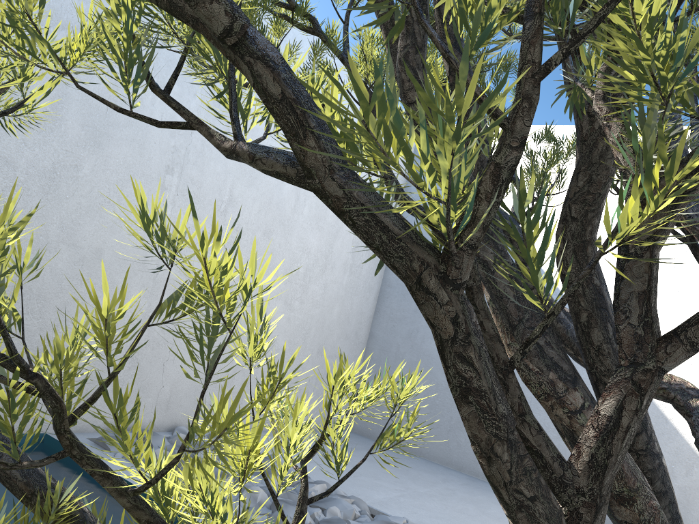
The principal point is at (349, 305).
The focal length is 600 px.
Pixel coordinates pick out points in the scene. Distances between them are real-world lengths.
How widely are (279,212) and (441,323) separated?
395cm

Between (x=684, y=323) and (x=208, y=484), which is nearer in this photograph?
(x=684, y=323)

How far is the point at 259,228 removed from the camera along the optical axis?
156 inches

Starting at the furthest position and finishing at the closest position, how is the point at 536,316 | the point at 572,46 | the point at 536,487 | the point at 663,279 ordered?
the point at 663,279 → the point at 536,316 → the point at 536,487 → the point at 572,46

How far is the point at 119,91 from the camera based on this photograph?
3.00m

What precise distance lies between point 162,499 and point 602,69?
340 millimetres

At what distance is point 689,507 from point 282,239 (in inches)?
123

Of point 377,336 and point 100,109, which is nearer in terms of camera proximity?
point 100,109

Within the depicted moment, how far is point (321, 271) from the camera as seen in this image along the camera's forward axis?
15.0 ft

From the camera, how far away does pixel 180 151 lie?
11.0ft

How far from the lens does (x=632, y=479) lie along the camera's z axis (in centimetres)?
48

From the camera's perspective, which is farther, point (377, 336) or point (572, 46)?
point (377, 336)

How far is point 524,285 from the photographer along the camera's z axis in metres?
0.22

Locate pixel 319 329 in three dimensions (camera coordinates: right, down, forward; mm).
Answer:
(-230, 187, 4675)

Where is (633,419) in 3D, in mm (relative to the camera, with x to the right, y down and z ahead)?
(108, 43, 229)

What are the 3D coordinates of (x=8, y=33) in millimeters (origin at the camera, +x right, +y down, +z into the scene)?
(-141, -112, 249)

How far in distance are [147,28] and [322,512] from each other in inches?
110

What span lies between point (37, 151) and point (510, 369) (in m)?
2.99

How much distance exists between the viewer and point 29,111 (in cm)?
51

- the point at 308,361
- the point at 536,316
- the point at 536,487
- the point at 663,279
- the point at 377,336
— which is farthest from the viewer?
the point at 377,336

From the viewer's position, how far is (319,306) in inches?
182

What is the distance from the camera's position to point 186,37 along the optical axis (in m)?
0.27

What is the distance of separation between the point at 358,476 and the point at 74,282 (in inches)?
77.0
